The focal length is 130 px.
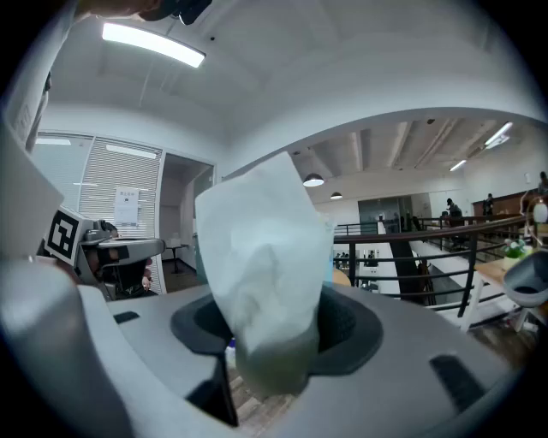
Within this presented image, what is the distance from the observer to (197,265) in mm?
2334

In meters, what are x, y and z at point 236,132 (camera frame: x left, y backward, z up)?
(0.686, -1.994, 1.518)

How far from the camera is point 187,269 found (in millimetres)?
2842

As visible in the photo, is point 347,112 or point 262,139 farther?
point 262,139

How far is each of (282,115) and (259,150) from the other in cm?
53.9

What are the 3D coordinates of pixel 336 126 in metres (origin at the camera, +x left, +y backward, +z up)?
(-0.576, -1.011, 0.872)

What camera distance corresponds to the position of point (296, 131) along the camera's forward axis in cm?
127.2

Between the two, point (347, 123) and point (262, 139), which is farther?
point (262, 139)

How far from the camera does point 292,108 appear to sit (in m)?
1.305

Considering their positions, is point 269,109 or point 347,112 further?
point 269,109

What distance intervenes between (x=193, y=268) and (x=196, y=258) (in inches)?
35.86

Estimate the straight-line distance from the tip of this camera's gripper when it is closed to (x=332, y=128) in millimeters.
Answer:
1431

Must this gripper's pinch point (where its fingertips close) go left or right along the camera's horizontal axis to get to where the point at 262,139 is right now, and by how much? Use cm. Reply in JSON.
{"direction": "left", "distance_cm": 17.0}

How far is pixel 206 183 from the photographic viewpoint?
6.973ft

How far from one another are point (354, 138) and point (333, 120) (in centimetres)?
269.1

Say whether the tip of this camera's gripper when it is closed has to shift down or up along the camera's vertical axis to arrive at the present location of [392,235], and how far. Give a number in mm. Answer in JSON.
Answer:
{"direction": "down", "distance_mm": 108}

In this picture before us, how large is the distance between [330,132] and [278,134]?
0.624 meters

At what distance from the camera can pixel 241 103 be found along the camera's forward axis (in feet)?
6.425

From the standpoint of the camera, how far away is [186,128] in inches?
64.63

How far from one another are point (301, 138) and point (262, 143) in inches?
23.43

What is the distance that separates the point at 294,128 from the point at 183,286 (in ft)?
10.407

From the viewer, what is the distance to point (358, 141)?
2.970 m

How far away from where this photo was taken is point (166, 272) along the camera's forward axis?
97.57 inches

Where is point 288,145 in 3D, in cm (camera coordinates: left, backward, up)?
(-15.4, -135.7, 82.0)

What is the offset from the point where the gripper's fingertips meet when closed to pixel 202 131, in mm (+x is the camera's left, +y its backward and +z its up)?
(1283, -1747, 1583)
